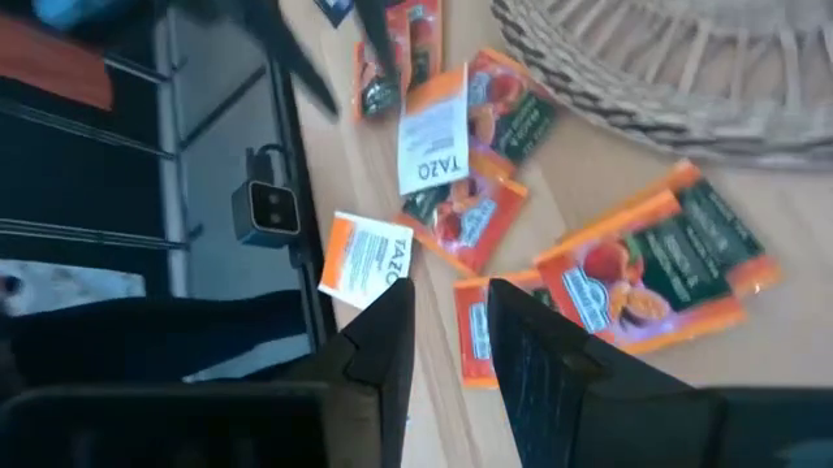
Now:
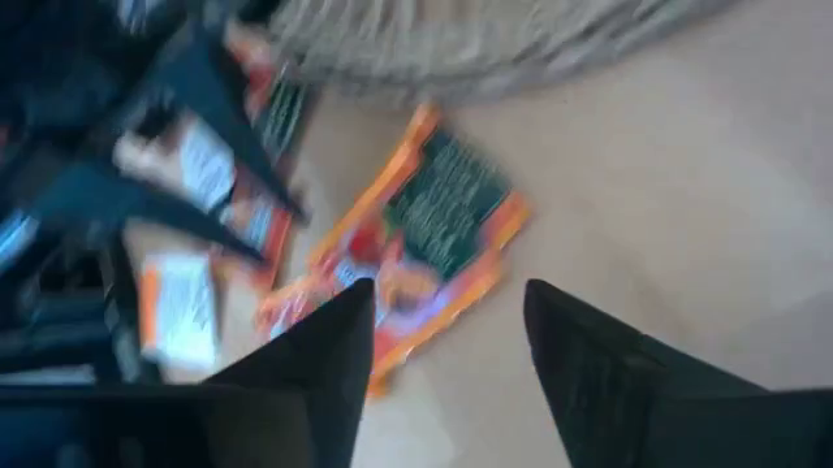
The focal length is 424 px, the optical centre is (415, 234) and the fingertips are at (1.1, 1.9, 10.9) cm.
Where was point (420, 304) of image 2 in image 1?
[646, 324]
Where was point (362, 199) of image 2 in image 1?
[604, 223]
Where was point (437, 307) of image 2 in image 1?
[664, 329]
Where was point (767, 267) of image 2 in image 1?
out of view
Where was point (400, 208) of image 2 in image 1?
[645, 240]
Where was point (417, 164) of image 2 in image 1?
[672, 208]
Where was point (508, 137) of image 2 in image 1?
[770, 207]
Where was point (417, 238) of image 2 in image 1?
[657, 269]
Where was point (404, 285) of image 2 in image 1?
[632, 304]
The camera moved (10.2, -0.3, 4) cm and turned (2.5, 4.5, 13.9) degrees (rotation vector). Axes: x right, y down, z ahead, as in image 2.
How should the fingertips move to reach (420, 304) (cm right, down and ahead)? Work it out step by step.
In image 1: (646, 324)
Lens distortion: small
Without the rotation = (646, 324) rotated by (-2.5, -4.5, -13.9) degrees = (623, 287)
Shift in x = 623 − 420 = 203 px
Pixels from centre = 623 − 415 = 208 px
Depth = (focal length × move right − pixels from centre × move ahead) / shift = (424 × 10.2 − 208 × 4) / 203 = (4324.8 − 832) / 203 = 3492.8 / 203 = 17.2 cm
Right of the camera = (x − centre x) × depth / focal length = (420 − 415) × 17.2 / 424 = 0.2 cm
Down from the camera = (y − centre y) × depth / focal length = (304 − 234) × 17.2 / 424 = 2.8 cm
Offset = (right, down, depth) − fingertips = (0.2, 2.8, 17.2) − (1.1, 1.9, 10.9) = (-0.9, 0.9, 6.3) cm
Between the fingers? no
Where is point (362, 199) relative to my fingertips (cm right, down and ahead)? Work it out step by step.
In image 1: (604, 223)
Lens distortion: small
Without the rotation = (604, 223) rotated by (-2.5, -4.5, -13.9) degrees = (560, 202)
Shift in x = 560 − 362 = 198 px
Pixels from centre = 560 − 415 = 145 px
Depth = (focal length × move right − pixels from centre × move ahead) / shift = (424 × 10.2 − 145 × 4) / 198 = (4324.8 − 580) / 198 = 3744.8 / 198 = 18.9 cm
Right of the camera = (x − centre x) × depth / focal length = (362 − 415) × 18.9 / 424 = -2.4 cm
Down from the camera = (y − centre y) × depth / focal length = (199 − 234) × 18.9 / 424 = -1.6 cm
Offset = (right, down, depth) − fingertips = (-2.4, -1.6, 18.9) − (1.1, 1.9, 10.9) = (-3.5, -3.5, 8.0) cm
Between the fingers? no
